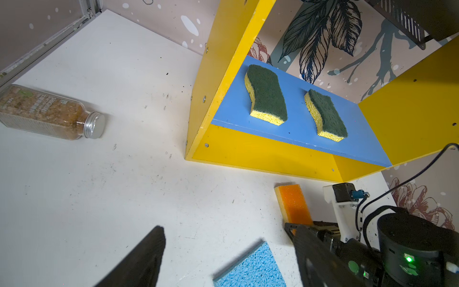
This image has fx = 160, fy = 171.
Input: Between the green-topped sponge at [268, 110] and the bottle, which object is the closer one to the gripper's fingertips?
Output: The green-topped sponge.
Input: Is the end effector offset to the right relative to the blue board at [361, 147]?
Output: No.
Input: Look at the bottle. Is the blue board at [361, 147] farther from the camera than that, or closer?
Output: Farther.
